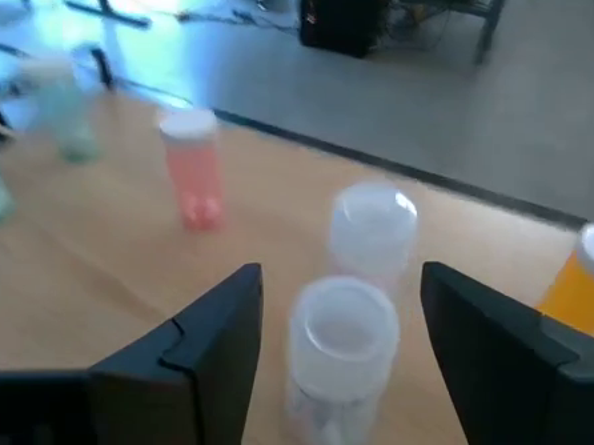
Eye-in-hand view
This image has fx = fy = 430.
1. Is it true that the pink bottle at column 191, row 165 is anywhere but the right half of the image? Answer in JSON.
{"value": "yes"}
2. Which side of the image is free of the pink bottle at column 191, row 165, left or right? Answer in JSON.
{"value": "right"}
